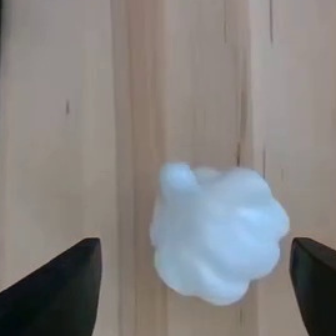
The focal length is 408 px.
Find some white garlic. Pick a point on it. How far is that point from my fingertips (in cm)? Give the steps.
Where the fingertips would meet: pixel (206, 259), depth ~ 10.9 cm
White garlic: pixel (216, 234), depth ~ 15.2 cm
Ahead = object depth - fingertip depth = 15.2 - 10.9 = 4.3 cm
Right of the fingertips ~ 0.8 cm
Down from the fingertips ~ -0.2 cm
Total distance = sqrt(ahead**2 + right**2 + down**2) = sqrt(4.3**2 + 0.8**2 + (-0.2)**2) = 4.4 cm
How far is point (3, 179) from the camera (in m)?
0.227
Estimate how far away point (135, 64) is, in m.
0.217
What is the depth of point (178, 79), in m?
0.212
